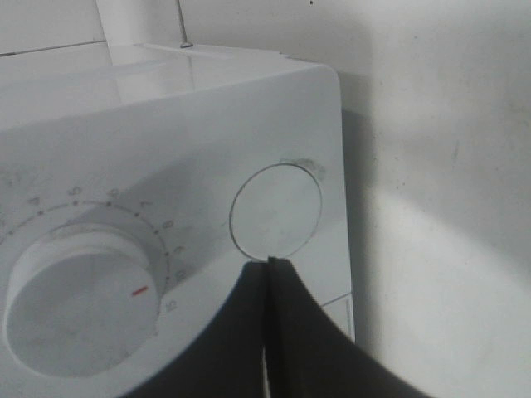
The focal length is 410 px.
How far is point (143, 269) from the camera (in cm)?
11.1
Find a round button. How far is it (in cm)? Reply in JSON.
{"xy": [275, 213], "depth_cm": 14.5}
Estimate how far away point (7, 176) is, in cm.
10.5
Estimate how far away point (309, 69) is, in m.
0.138
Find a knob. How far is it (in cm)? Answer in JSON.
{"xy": [81, 308], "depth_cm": 10.7}
